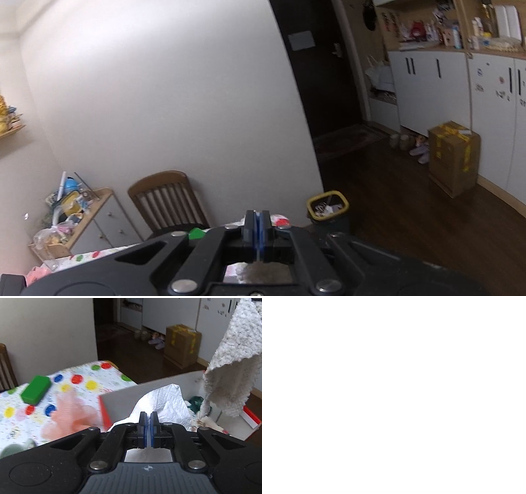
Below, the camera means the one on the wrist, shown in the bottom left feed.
[INFO] the cardboard box at pixel 182,345 width across: 41.8 cm
[INFO] which farther the cardboard box at pixel 182,345 vs the white paper towel at pixel 167,405: the cardboard box
